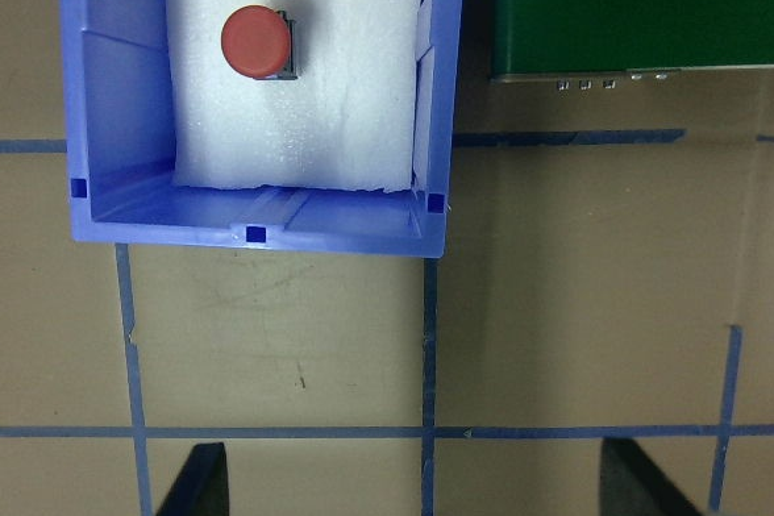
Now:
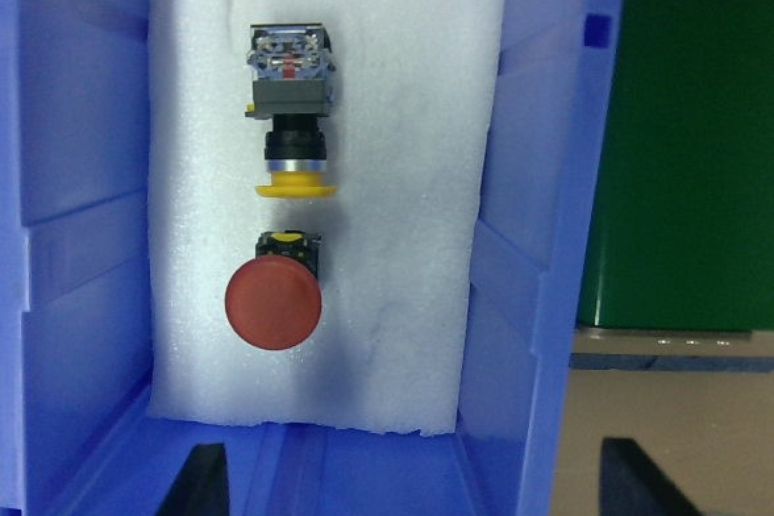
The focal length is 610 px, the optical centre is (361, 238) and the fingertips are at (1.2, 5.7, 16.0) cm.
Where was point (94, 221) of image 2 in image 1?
out of view
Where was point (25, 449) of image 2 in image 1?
[87, 136]
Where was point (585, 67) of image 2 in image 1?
out of view
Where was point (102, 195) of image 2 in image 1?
out of view
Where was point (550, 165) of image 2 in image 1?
out of view
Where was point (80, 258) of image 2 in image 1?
[118, 17]
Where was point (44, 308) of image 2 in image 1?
[96, 39]
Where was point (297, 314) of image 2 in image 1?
[272, 46]
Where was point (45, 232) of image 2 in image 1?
out of view
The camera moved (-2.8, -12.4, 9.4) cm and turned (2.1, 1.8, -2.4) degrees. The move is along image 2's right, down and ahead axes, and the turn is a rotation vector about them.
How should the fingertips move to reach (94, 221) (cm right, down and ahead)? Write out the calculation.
Same point in image 1: out of view, so can't triangulate
Depth ≈ 25.6 cm
Right of the camera = (x - centre x) × depth / focal length = (94 - 361) × 25.6 / 610 = -11.2 cm
Down from the camera = (y - centre y) × depth / focal length = (221 - 238) × 25.6 / 610 = -0.7 cm
From the fingertips = (right, down, depth) - fingertips = (-11.2, -0.7, 25.6) - (1.2, 5.7, 16.0) = (-12.4, -6.4, 9.6) cm
Between the fingers? no
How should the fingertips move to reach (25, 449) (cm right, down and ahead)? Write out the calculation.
Same point in image 1: (87, 136)
Lens distortion: small
Without the rotation = (87, 136) rotated by (-2.1, -1.8, 2.4) degrees = (69, 146)
Shift in y = 146 - 449 = -303 px
Pixels from centre = 146 - 238 = -92 px
Depth = (focal length × move down - pixels from centre × move ahead) / shift = (610 × (-12.4) - (-92) × 9.4) / (-303) = (-7564 - (-864.8)) / (-303) = -6699.2 / (-303) = 22.1 cm
Right of the camera = (x - centre x) × depth / focal length = (25 - 361) × 22.1 / 610 = -12.2 cm
Down from the camera = (y - centre y) × depth / focal length = (449 - 238) × 22.1 / 610 = 7.6 cm
From the fingertips = (right, down, depth) - fingertips = (-12.2, 7.6, 22.1) - (1.2, 5.7, 16.0) = (-13.4, 1.9, 6.1) cm
Between the fingers? no
